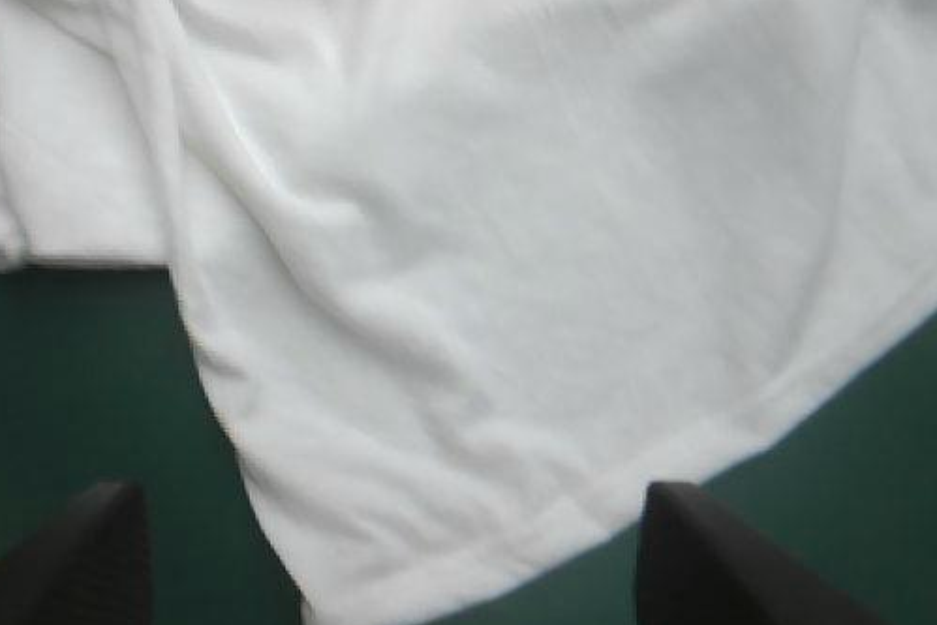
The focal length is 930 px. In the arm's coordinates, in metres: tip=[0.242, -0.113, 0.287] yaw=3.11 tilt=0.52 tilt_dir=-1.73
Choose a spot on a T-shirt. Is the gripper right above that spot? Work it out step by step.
T-shirt: at (530, 199)
Going straight down, the gripper lands at: (353, 485)
Error right in the image ≈ 0.067 m
Error up in the image ≈ 0.101 m
Image right, in the arm's axes = (cos(yaw), sin(yaw)) = (cos(3.11), sin(3.11)) = (-1.000, 0.032)
Image up, in the arm's axes = (-sin(yaw), cos(yaw)) = (-0.032, -1.000)
Move = error right * image right + error up * image up = 0.067 * (-1.000, 0.032) + 0.101 * (-0.032, -1.000) = (-0.070, -0.099) m
Goal = tip + move = (0.242, -0.113) + (-0.070, -0.099) = (0.172, -0.212) m
Distance to move = sqrt((-0.070)^2 + (-0.099)^2) = 0.121 m
Lined up (within 0.02 m)? 0.121 >= 0.02, so no
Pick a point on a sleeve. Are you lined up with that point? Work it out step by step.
Sleeve: at (62, 194)
Going straight down, the gripper lands at: (353, 485)
Error right in the image ≈ -0.098 m
Error up in the image ≈ 0.103 m
Image right, in the arm's axes = (cos(yaw), sin(yaw)) = (cos(3.11), sin(3.11)) = (-1.000, 0.032)
Image up, in the arm's axes = (-sin(yaw), cos(yaw)) = (-0.032, -1.000)
Move = error right * image right + error up * image up = -0.098 * (-1.000, 0.032) + 0.103 * (-0.032, -1.000) = (0.095, -0.106) m
Goal = tip + move = (0.242, -0.113) + (0.095, -0.106) = (0.337, -0.219) m
Distance to move = sqrt(0.095^2 + (-0.106)^2) = 0.142 m
Lined up (within 0.02 m)? 0.142 >= 0.02, so no
